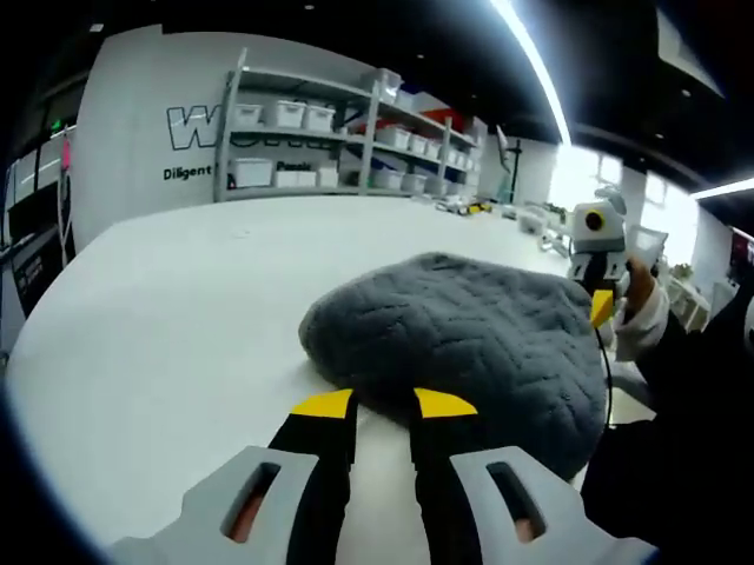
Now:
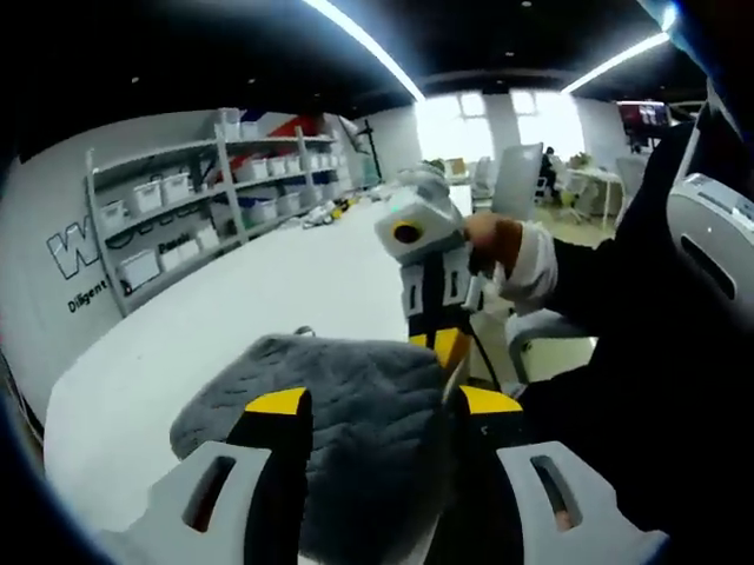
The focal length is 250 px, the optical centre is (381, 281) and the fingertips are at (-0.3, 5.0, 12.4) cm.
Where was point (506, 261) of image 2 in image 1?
[633, 302]
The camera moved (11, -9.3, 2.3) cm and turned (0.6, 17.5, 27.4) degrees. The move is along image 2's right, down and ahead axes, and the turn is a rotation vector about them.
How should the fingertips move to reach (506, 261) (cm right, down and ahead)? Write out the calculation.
Match in image 1: (633, 302)
Lens distortion: too large to triangulate
Depth ~ 28.7 cm
Right of the camera ~ 15.7 cm
Down from the camera ~ -2.4 cm
From the fingertips = (right, down, depth) - fingertips = (15.7, -2.4, 28.7) - (-0.3, 5.0, 12.4) = (16.0, -7.4, 16.3) cm
Would the fingertips close on that exact spot? no
